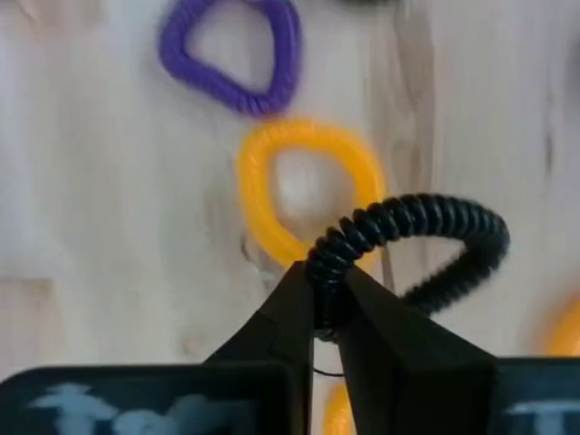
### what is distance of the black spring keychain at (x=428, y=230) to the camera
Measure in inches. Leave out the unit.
3.9

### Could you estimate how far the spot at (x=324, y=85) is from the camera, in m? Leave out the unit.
0.132

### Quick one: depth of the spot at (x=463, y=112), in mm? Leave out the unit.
125

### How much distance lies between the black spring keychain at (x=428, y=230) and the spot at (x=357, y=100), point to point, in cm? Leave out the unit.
5.4

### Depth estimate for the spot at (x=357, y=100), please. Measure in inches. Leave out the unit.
5.1

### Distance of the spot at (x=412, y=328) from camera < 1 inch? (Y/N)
N.

